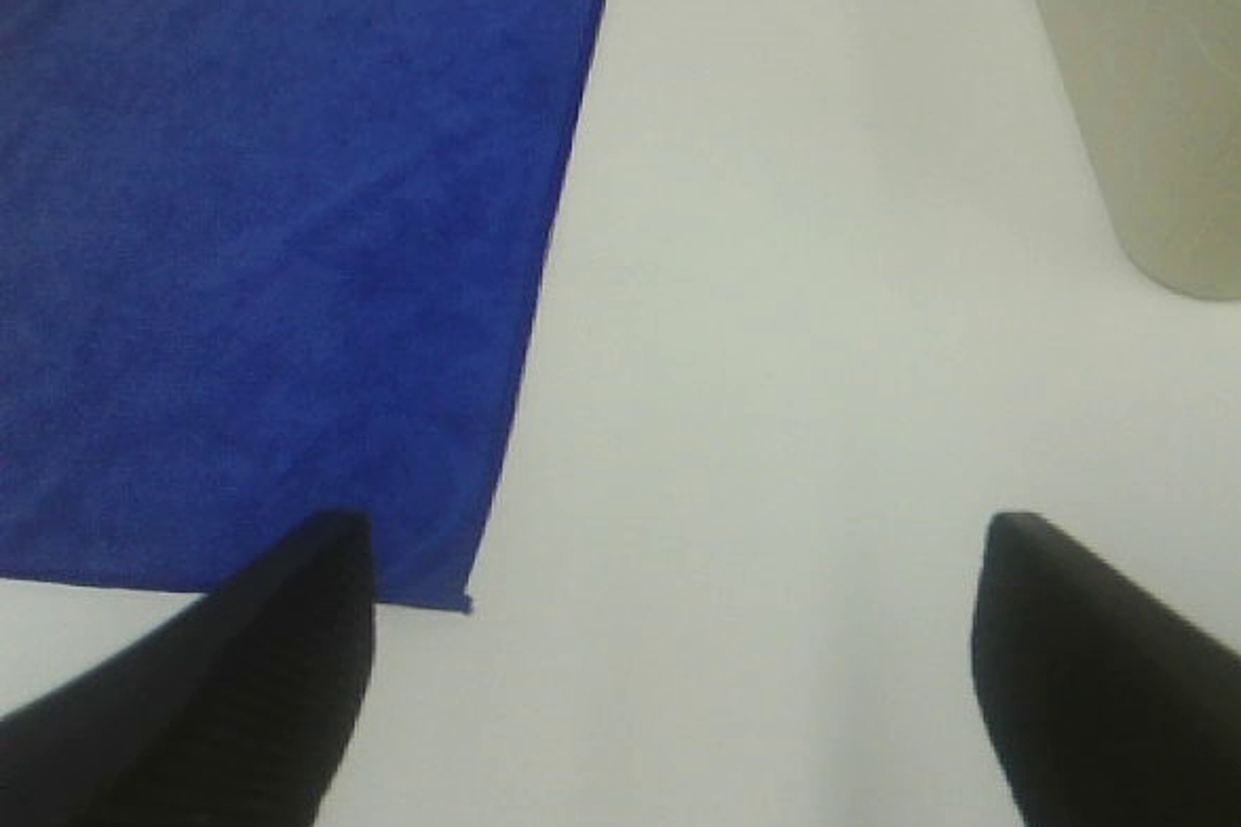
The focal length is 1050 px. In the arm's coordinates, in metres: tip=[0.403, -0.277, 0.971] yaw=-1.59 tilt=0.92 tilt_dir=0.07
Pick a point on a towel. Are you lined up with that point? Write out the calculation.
Towel: at (277, 203)
Where the gripper would land, going straight down: (751, 810)
Offset right in the picture ≈ -0.176 m
Offset up in the picture ≈ 0.223 m
Picture right, in the arm's axes = (cos(yaw), sin(yaw)) = (cos(-1.59), sin(-1.59)) = (-0.019, -1.000)
Picture up, in the arm's axes = (-sin(yaw), cos(yaw)) = (1.000, -0.019)
Move = offset right × picture right + offset up × picture up = -0.176 × (-0.019, -1.000) + 0.223 × (1.000, -0.019) = (0.226, 0.172) m
Goal = tip + move = (0.403, -0.277) + (0.226, 0.172) = (0.629, -0.105) m
Length of the move = √(0.226² + 0.172²) = 0.284 m
Lined up (within 0.02 m)? 0.284 ≥ 0.02, so no
